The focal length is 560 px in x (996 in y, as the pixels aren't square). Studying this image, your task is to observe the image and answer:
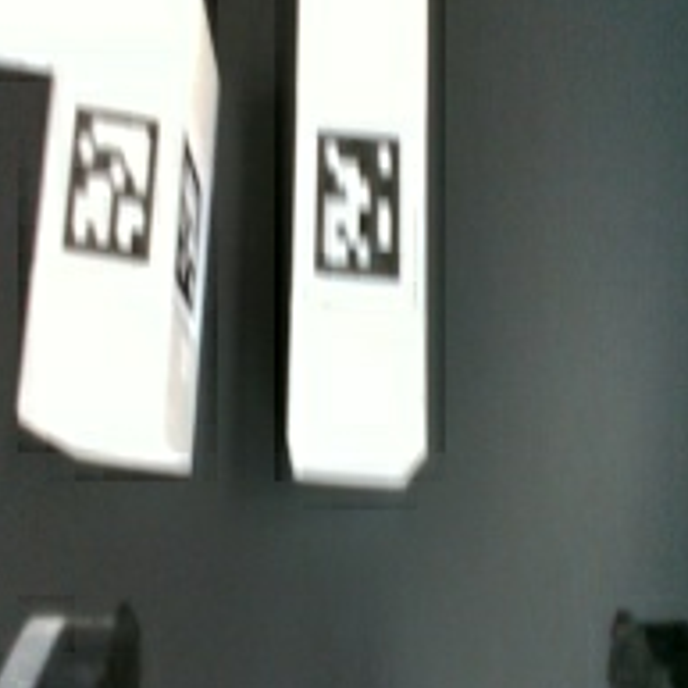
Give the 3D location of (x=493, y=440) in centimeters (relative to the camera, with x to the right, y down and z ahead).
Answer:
(4.6, 1.7, 17.3)

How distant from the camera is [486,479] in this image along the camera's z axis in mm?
170

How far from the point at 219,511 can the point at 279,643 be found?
1.09 inches

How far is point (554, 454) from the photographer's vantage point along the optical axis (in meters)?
0.173

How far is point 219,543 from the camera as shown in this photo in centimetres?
16.2

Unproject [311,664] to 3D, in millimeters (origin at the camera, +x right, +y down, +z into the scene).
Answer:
(-9, 51, 159)

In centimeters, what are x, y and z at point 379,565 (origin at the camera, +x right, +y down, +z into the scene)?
(1.0, 3.6, 16.4)

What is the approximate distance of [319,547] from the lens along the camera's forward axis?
0.164 metres

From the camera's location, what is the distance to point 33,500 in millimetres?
159

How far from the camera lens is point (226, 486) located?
6.47 inches

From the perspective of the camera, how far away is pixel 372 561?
0.164 m

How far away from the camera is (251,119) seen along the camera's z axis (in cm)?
18.2

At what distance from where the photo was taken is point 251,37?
0.186 metres

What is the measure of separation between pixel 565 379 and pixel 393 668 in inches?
2.89
